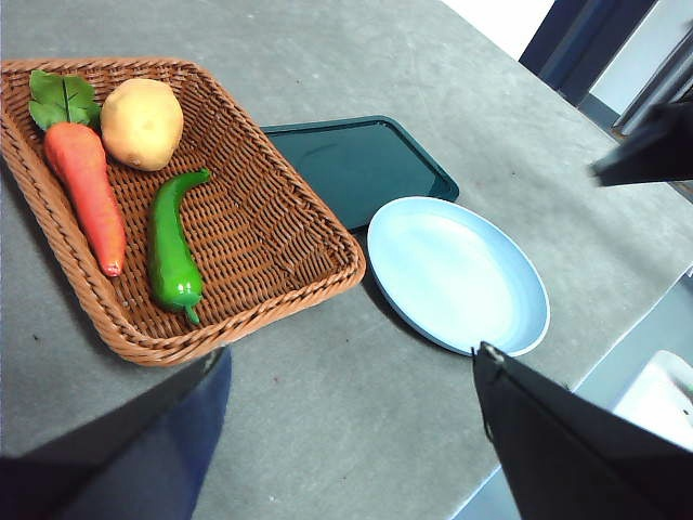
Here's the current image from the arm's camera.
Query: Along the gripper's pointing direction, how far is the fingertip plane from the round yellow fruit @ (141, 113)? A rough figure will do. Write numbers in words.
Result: Two hundred ninety-seven millimetres
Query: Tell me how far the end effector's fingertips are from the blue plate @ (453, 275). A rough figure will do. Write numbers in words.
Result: Three hundred ninety-seven millimetres
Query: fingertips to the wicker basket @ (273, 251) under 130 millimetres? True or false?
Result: False
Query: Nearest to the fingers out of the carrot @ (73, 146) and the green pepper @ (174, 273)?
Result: The green pepper
